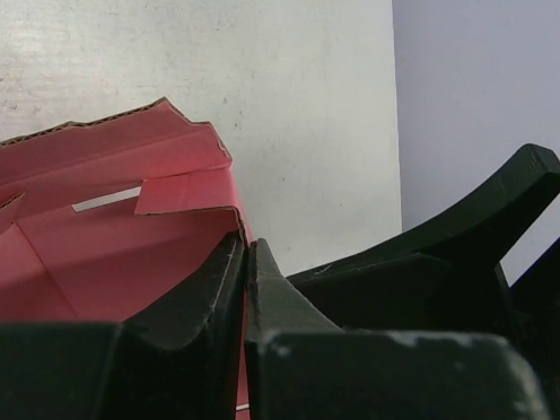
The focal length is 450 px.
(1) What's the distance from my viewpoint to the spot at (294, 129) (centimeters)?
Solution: Around 34.5 centimeters.
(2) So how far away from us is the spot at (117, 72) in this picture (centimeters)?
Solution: Approximately 18.8 centimeters.
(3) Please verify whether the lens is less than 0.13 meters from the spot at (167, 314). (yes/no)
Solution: yes
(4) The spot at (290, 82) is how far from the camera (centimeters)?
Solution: 33.7 centimeters.
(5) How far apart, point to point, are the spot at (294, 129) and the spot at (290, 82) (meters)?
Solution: ~0.035 meters
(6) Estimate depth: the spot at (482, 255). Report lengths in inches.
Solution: I'd say 6.8 inches.
